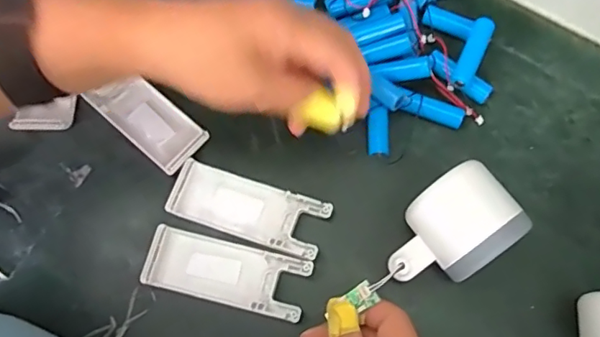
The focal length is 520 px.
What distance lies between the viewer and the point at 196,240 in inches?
13.96

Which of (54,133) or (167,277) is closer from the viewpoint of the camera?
(167,277)

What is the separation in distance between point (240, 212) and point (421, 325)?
0.464 ft

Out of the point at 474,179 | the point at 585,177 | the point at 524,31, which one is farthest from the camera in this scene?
the point at 524,31

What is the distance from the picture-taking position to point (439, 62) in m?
0.363

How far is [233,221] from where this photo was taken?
358 millimetres

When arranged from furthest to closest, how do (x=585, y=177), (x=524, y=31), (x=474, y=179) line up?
(x=524, y=31)
(x=585, y=177)
(x=474, y=179)

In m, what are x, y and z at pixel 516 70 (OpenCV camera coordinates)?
(0.157, -0.071, 0.368)

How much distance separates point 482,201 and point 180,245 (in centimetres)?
19.8

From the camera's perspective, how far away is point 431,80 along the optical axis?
36.0 cm

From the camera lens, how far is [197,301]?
346mm

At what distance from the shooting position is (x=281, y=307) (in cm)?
33.0

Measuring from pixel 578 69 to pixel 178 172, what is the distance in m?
0.293

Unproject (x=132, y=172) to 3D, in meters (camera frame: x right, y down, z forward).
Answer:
(-0.121, 0.003, 0.385)

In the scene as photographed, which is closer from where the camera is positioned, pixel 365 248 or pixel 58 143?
pixel 365 248

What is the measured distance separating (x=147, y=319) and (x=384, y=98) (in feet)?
0.704

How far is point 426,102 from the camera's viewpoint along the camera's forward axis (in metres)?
0.356

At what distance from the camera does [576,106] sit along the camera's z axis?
1.171ft

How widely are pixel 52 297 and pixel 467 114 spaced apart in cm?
31.0

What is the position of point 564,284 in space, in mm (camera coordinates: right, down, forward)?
(171, 76, 323)

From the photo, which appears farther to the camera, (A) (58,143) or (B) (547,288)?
(A) (58,143)

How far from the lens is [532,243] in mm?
335

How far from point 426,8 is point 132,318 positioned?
295 mm
